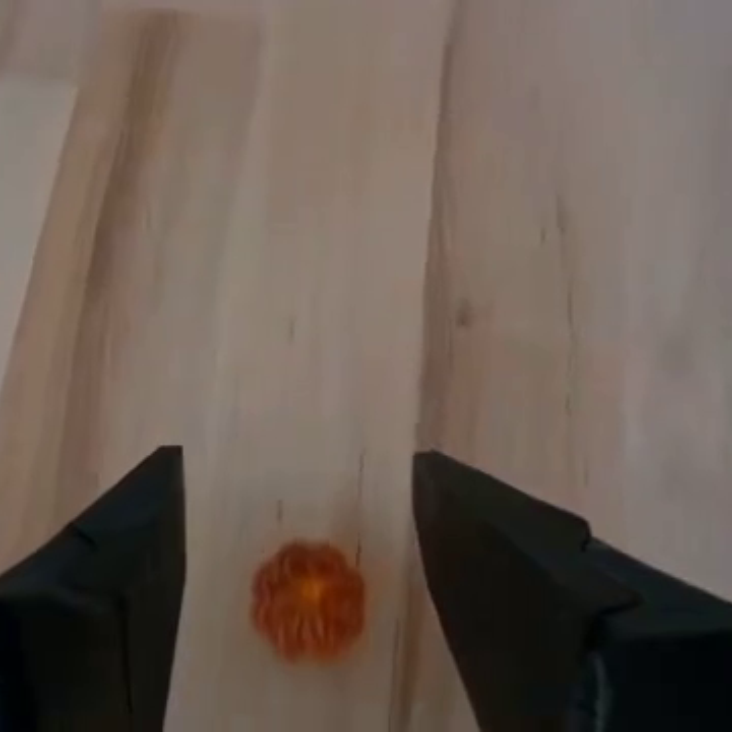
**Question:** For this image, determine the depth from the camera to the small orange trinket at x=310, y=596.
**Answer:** Around 0.133 meters

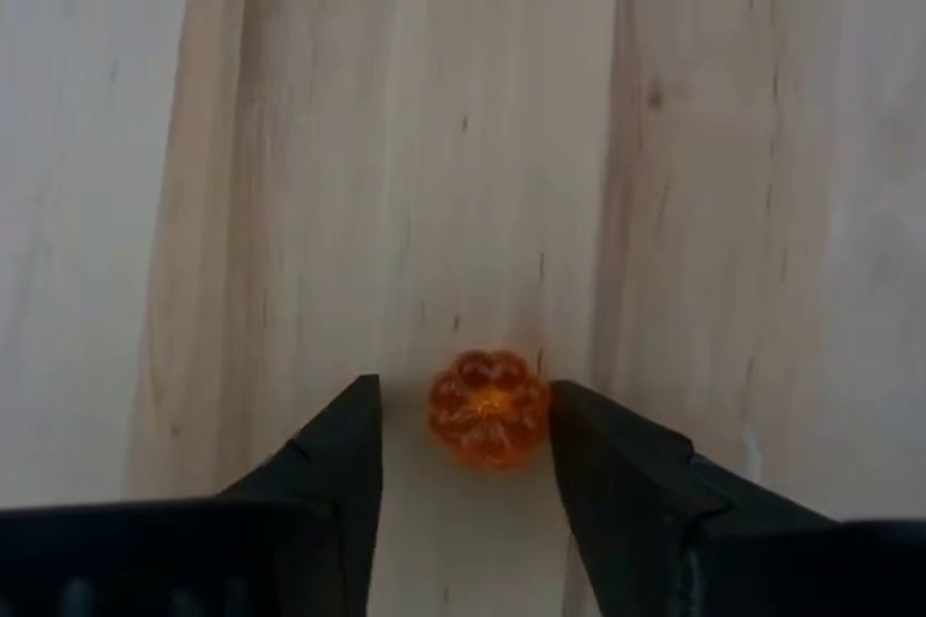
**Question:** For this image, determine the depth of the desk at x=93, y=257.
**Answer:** Around 0.119 meters

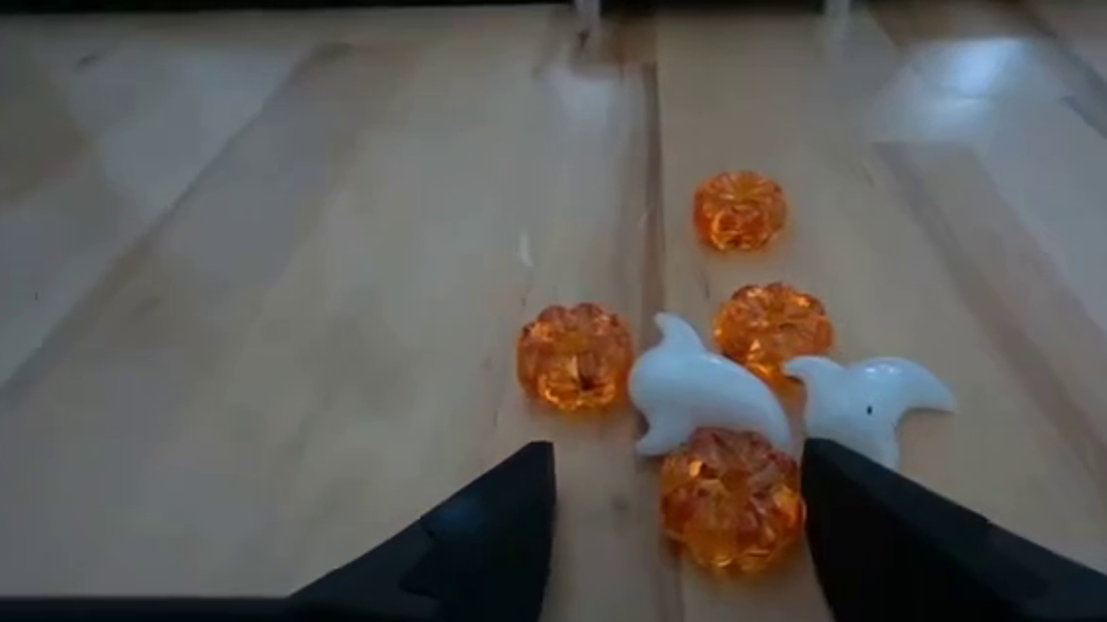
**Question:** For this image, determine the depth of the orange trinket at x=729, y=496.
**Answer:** Around 0.100 meters

